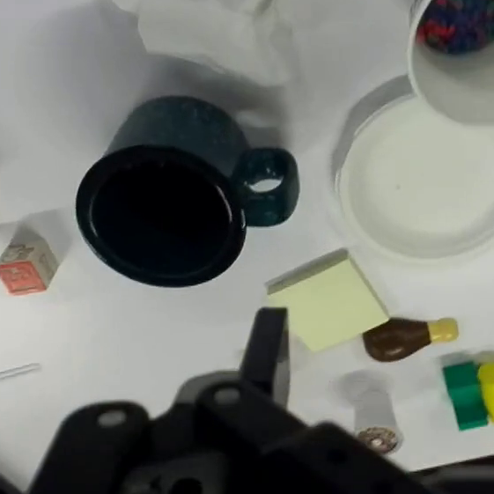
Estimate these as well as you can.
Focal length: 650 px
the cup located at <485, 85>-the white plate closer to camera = the cup
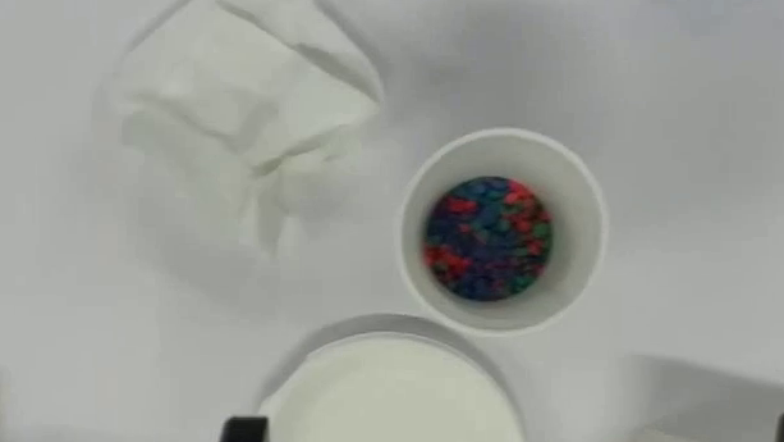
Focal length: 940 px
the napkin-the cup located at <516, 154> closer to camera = the cup
